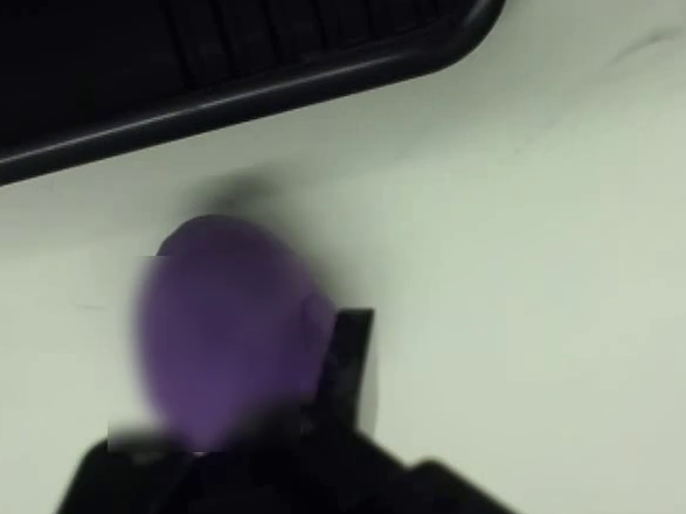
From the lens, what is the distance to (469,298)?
1.025ft

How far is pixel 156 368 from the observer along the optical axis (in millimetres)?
290

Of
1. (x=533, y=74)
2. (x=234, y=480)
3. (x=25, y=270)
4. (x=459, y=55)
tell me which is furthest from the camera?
(x=25, y=270)

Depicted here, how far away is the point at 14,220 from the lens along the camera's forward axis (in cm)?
34.4

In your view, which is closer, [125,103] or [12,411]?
[125,103]

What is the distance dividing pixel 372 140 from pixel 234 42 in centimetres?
6.0

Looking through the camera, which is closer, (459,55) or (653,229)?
(459,55)

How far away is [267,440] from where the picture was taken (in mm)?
115

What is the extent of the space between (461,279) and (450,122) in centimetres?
5.8

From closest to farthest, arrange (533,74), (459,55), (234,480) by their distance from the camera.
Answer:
1. (234,480)
2. (459,55)
3. (533,74)

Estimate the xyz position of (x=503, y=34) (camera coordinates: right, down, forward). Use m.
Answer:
(0.055, -0.076, 0.286)

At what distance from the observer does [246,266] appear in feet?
0.937

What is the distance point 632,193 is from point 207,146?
154 millimetres

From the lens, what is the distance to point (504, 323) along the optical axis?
0.312 m

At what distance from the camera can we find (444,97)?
0.296m

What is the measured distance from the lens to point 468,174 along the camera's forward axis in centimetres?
30.1

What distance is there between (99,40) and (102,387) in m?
0.135

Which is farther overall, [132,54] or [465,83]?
[132,54]

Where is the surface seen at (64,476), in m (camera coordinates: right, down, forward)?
(-0.112, 0.089, 0.368)

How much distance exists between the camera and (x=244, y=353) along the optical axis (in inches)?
10.80

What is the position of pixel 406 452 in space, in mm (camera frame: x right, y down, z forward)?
(25, 76, 333)

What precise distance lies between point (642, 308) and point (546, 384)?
4.5 cm

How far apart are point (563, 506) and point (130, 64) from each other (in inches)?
9.10
